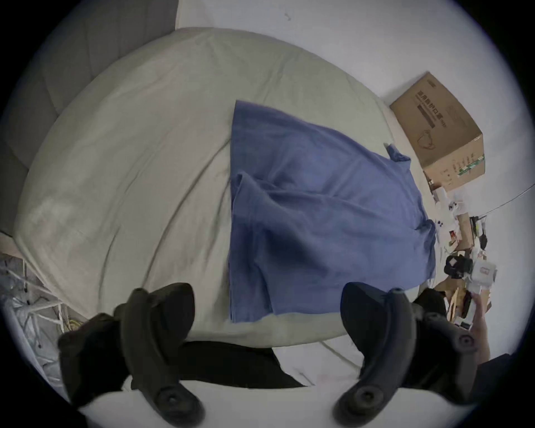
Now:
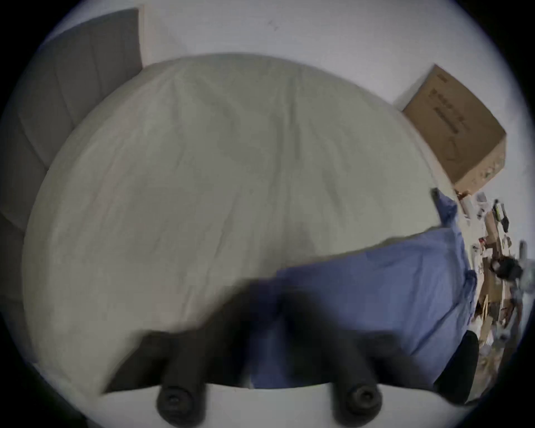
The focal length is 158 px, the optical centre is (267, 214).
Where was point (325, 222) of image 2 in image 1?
[282, 104]
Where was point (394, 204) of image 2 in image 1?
[335, 120]
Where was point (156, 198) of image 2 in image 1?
[202, 80]
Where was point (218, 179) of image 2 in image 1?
[234, 80]
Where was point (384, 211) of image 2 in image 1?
[324, 117]
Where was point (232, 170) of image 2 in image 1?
[241, 79]
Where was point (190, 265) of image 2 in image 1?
[214, 98]
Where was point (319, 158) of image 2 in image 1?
[288, 87]
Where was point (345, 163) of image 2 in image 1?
[304, 93]
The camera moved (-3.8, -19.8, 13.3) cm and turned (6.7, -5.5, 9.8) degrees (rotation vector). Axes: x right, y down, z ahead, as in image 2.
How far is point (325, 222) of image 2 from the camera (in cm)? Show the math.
In image 1: (282, 104)
Lens distortion: too large to triangulate
Depth by eye ≈ 15.2 cm
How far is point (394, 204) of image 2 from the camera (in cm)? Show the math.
In image 1: (335, 120)
Lens distortion: too large to triangulate
Depth by eye ≈ 18.8 cm
